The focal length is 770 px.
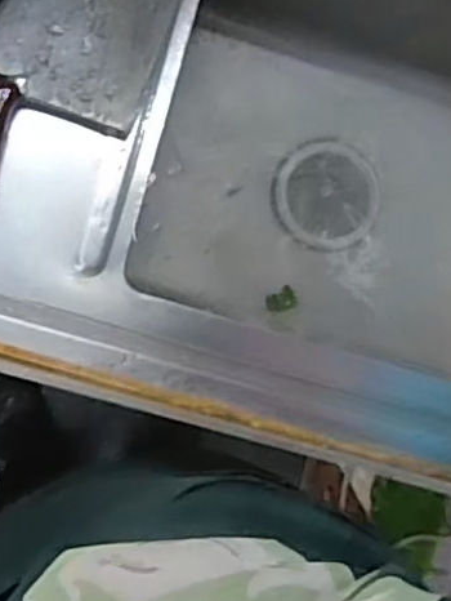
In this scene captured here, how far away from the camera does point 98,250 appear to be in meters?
0.56

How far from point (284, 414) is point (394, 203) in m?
0.33

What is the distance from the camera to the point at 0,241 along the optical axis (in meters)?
0.55

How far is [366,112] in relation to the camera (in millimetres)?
819

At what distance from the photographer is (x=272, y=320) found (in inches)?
31.31

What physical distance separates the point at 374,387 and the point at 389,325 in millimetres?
215

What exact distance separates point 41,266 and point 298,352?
20.4 centimetres

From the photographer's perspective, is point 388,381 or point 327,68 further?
point 327,68

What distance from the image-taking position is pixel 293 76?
79.7 cm

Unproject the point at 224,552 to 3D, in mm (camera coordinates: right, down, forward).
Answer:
(-1, 107, 346)

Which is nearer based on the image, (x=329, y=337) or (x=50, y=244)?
(x=50, y=244)

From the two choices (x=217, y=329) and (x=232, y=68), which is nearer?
(x=217, y=329)

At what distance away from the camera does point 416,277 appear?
829 millimetres

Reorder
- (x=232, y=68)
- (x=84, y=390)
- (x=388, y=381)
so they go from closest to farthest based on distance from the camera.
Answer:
(x=84, y=390) < (x=388, y=381) < (x=232, y=68)

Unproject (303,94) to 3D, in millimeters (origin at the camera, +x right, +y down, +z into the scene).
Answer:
(81, -214, 801)

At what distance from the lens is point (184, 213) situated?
2.540 ft

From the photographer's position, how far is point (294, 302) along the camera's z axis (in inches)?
30.73

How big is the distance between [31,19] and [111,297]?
8.23 inches

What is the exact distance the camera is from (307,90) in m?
0.80

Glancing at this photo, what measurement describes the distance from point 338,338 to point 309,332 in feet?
0.10

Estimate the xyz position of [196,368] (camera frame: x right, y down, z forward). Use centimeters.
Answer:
(-2.2, 4.8, 57.4)

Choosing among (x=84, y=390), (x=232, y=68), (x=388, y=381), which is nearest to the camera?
(x=84, y=390)

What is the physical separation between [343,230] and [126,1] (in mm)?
362
